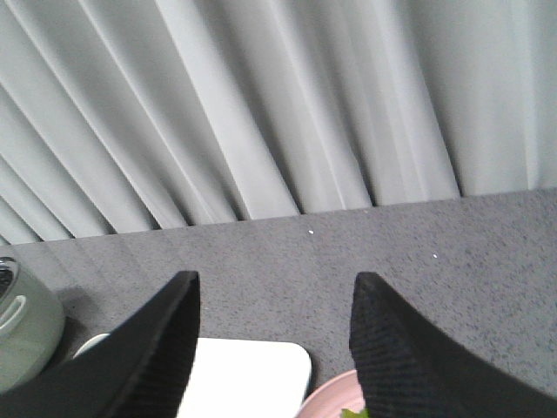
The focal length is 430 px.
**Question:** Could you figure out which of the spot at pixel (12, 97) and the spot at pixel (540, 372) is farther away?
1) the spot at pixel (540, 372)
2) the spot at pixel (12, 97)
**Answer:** 2)

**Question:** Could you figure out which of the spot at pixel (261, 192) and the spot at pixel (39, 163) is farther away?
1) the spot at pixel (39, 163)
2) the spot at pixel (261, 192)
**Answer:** 1)

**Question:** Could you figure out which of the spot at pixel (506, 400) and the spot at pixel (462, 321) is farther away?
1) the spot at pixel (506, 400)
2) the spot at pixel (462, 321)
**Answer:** 2)

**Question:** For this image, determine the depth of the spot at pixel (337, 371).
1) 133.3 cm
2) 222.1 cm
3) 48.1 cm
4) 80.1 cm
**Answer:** 3)

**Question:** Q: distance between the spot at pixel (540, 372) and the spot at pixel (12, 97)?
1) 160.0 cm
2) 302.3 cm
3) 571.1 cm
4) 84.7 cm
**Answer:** 4)

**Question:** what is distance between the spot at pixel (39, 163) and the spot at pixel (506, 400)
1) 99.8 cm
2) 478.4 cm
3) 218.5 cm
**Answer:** 1)

